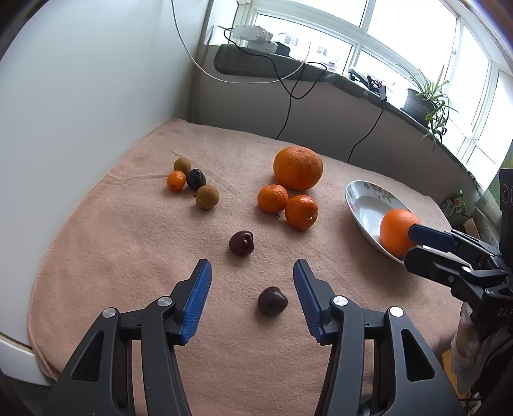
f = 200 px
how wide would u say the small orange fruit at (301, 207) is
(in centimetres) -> About 3.8 cm, judging by the image.
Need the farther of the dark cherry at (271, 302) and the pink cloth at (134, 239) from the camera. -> It would be the pink cloth.
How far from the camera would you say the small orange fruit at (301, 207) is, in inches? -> The small orange fruit at (301, 207) sits about 8.5 in away.
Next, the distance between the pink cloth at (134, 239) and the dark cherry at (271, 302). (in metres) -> About 0.142 m, straight-line.
